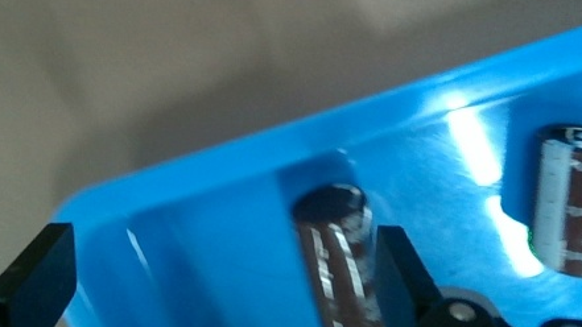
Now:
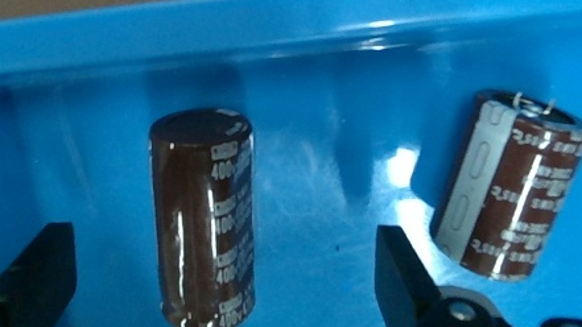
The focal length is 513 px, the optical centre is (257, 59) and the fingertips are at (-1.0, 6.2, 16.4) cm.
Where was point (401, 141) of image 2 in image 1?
[485, 179]
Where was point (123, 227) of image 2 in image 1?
[279, 288]
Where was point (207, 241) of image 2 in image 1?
[353, 291]
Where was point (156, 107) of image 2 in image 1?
[286, 193]
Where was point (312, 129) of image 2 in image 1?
[410, 184]
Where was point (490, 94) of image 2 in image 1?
[547, 131]
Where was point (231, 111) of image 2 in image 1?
[345, 184]
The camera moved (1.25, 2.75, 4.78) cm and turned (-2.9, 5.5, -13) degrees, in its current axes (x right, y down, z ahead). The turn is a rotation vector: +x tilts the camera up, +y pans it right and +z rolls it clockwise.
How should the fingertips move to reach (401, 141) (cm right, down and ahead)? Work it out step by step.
Same point in image 1: (485, 179)
Lens distortion: small
Corrected for the turn = (485, 179) rotated by (2.9, -5.5, 13) degrees = (398, 189)
Parallax in y = 189 − 141 = 48 px
Pixels from centre = 189 − 59 = 130 px
Depth = (focal length × move down − pixels from centre × move ahead) ÷ parallax = (513 × 2.75 − 130 × 4.78) ÷ 48 = (1410.75 − 621.4) ÷ 48 = 789.35 ÷ 48 = 16.4 cm
Right of the camera = (x − centre x) × depth ÷ focal length = (401 − 257) × 16.4 ÷ 513 = 4.6 cm
Down from the camera = (y − centre y) × depth ÷ focal length = (141 − 59) × 16.4 ÷ 513 = 2.6 cm
From the fingertips = (right, down, depth) − fingertips = (4.6, 2.6, 16.4) − (-1.0, 6.2, 16.4) = (5.6, -3.6, 0.0) cm
Between the fingers? no
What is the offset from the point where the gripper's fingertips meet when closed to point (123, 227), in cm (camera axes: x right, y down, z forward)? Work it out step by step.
Same point in image 1: (279, 288)
Lens distortion: small
Corrected for the turn = (279, 288) rotated by (2.9, -5.5, 13) degrees = (182, 252)
Parallax in x = 182 − 123 = 59 px
Pixels from centre = 182 − 257 = -75 px
Depth = (focal length × move right − pixels from centre × move ahead) ÷ parallax = (513 × 1.25 − (-75) × 4.78) ÷ 59 = (641.25 − (-358.5)) ÷ 59 = 999.75 ÷ 59 = 16.9 cm
Right of the camera = (x − centre x) × depth ÷ focal length = (123 − 257) × 16.9 ÷ 513 = -4.4 cm
Down from the camera = (y − centre y) × depth ÷ focal length = (227 − 59) × 16.9 ÷ 513 = 5.5 cm
From the fingertips = (right, down, depth) − fingertips = (-4.4, 5.5, 16.9) − (-1.0, 6.2, 16.4) = (-3.4, -0.7, 0.5) cm
Between the fingers? maybe
